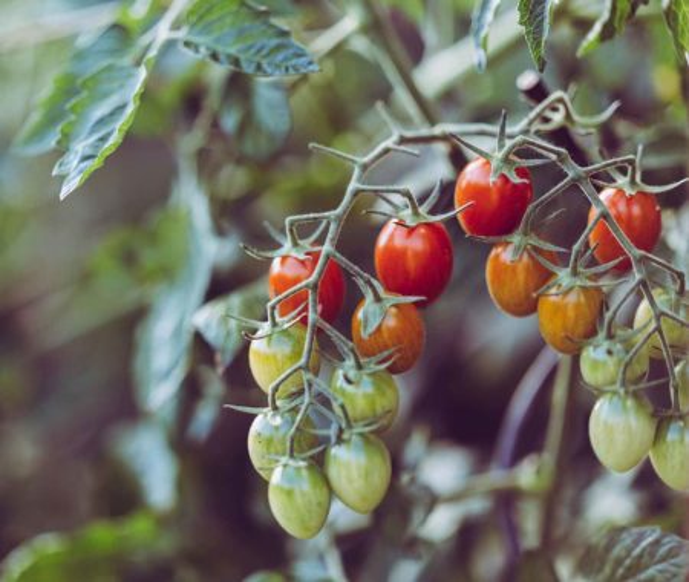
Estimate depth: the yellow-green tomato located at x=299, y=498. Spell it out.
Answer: fifty-nine centimetres
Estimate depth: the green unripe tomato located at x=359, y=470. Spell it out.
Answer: fifty-nine centimetres
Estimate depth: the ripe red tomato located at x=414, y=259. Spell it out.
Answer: sixty-two centimetres
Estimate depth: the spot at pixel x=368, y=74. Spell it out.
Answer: one hundred two centimetres
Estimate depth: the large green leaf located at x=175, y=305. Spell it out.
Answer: eighty-one centimetres
